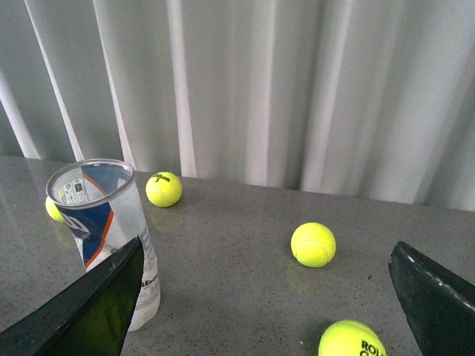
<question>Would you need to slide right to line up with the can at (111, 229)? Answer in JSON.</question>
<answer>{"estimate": false}</answer>
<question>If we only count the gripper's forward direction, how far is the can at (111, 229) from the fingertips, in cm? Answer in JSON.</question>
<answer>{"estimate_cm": 14.1}</answer>
